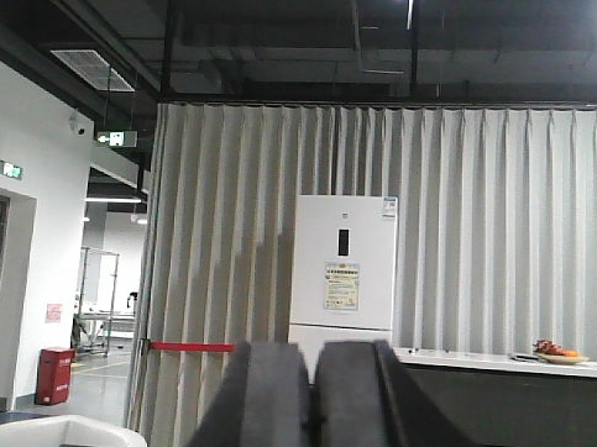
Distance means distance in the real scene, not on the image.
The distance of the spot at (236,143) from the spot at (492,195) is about 1.8 m.
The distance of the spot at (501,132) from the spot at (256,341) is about 4.3 m.
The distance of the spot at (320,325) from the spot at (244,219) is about 1.2 m.
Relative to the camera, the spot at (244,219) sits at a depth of 4.4 m.
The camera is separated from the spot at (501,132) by 4.2 m.
